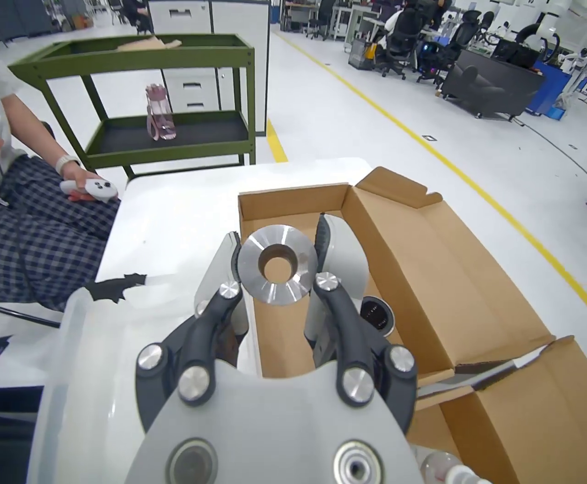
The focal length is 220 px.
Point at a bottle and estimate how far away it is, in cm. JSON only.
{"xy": [159, 120], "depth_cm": 95.3}
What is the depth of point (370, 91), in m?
3.022
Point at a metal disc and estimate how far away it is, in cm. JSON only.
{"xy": [269, 242], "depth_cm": 10.7}
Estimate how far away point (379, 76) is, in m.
3.637
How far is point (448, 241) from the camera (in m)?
0.440
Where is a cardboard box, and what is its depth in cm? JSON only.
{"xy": [461, 315], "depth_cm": 28.7}
